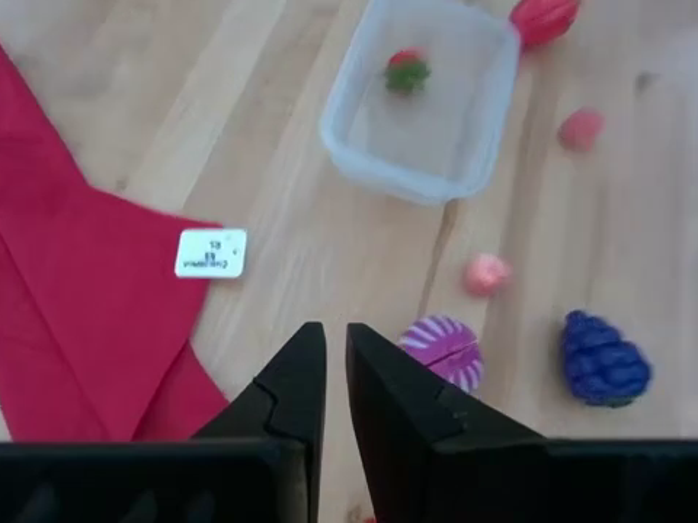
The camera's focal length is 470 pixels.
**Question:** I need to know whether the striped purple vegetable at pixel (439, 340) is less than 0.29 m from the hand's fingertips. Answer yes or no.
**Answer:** yes

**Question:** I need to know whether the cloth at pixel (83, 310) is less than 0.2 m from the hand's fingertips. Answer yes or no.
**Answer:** no

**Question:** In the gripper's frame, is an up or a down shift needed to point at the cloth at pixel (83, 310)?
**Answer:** down

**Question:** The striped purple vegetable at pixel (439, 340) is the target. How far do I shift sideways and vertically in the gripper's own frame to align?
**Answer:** right 0.076 m, then down 0.084 m

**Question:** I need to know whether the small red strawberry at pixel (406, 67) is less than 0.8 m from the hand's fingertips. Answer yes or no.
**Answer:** yes

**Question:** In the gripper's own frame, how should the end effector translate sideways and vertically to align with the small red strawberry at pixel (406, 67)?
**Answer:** right 0.078 m, then up 0.077 m

